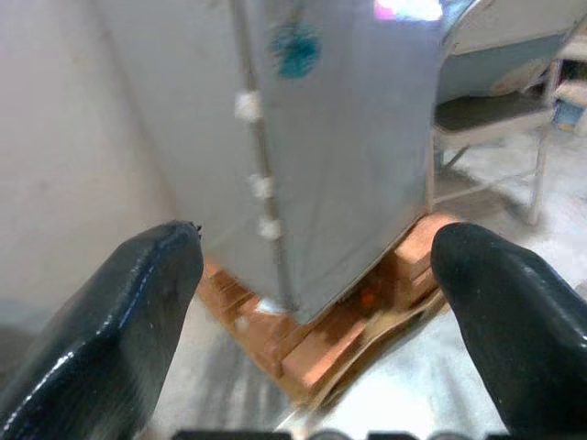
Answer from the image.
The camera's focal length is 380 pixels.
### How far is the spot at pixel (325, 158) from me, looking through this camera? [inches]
Approximately 22.5 inches

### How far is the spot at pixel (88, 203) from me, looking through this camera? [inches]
Approximately 33.6 inches

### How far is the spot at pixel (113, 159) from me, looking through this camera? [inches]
Approximately 33.7 inches

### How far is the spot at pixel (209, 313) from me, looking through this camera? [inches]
Approximately 40.9 inches

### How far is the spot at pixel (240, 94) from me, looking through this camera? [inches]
Approximately 18.2 inches

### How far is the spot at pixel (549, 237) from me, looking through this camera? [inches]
Approximately 45.6 inches

